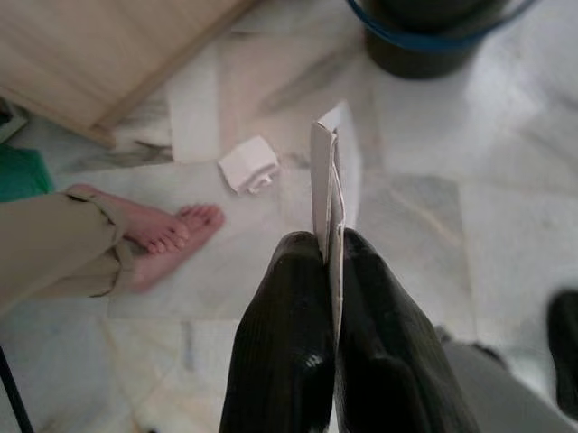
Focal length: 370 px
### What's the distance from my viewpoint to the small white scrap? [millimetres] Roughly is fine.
701 millimeters

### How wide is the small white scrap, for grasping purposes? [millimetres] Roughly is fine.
107 millimeters

